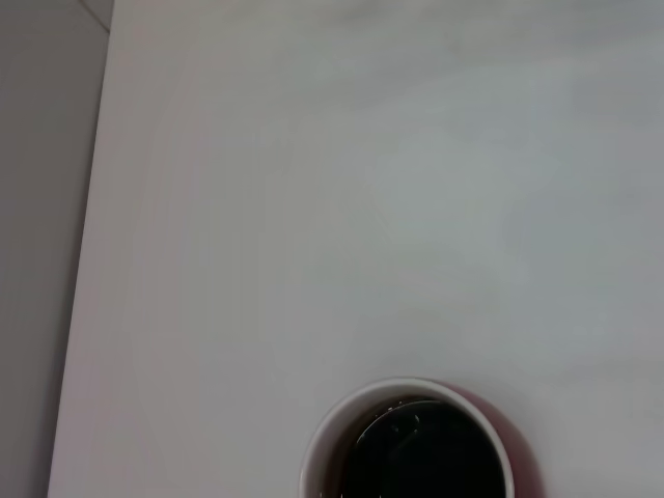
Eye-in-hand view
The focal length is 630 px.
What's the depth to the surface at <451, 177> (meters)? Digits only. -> 0.362
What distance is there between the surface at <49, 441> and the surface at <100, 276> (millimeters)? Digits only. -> 109
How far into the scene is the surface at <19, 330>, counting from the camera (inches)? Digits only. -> 15.5
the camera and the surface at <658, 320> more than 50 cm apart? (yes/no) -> No
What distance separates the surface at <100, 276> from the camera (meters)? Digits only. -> 0.430
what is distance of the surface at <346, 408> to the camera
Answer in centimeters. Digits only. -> 26.1
